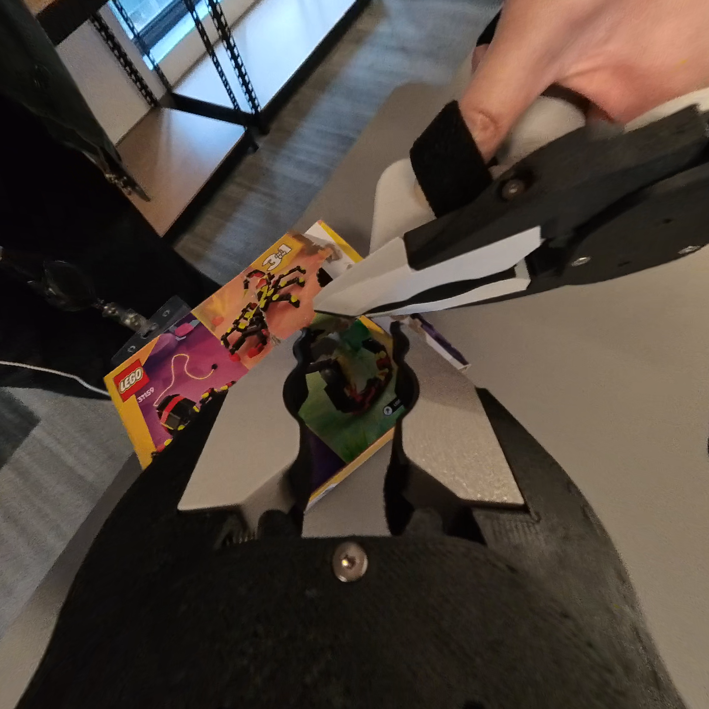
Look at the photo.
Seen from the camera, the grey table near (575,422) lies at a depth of 18.3 centimetres.
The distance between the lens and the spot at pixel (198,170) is 131.8 centimetres.
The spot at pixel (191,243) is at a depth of 130.1 centimetres.
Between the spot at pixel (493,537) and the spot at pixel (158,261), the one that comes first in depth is the spot at pixel (493,537).
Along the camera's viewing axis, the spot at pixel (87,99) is 134.1 centimetres out.
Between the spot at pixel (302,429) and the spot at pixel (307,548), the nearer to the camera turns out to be the spot at pixel (307,548).
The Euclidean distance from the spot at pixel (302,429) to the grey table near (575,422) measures 18.2 centimetres.
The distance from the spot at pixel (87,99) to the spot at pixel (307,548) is 211.9 centimetres.
